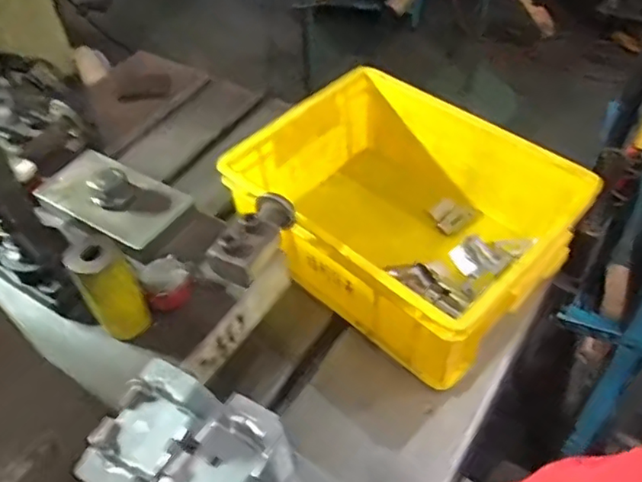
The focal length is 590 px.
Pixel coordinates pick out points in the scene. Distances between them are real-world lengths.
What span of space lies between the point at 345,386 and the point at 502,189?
0.30 metres

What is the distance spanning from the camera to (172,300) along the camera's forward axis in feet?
1.73

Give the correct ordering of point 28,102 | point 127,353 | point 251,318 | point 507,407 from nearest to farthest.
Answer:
1. point 127,353
2. point 251,318
3. point 28,102
4. point 507,407

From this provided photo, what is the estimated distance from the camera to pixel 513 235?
75.2 centimetres

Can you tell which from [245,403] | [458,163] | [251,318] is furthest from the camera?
[458,163]

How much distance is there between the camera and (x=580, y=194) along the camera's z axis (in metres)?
0.64

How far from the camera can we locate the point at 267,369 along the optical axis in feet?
2.10

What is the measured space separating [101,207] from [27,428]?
22.2 centimetres

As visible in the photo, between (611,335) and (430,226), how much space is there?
17.61 inches

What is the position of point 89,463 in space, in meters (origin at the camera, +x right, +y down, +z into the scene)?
(-0.155, 0.148, 0.393)

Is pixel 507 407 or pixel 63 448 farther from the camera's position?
pixel 507 407

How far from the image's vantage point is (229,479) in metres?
0.39

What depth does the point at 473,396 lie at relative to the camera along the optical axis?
0.59m

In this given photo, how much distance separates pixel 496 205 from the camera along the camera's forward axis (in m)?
0.73

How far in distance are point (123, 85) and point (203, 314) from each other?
1.945 ft

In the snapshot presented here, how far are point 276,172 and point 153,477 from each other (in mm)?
429

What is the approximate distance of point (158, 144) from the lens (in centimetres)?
94.8

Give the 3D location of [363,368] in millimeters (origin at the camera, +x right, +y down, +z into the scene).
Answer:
(45, 137, 632)

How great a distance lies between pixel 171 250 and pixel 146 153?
1.375ft

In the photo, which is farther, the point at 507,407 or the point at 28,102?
the point at 507,407

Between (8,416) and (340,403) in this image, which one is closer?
(8,416)

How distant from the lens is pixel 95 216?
23.02 inches

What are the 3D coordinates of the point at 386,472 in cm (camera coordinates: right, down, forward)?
(6.2, 22.0, 55.9)
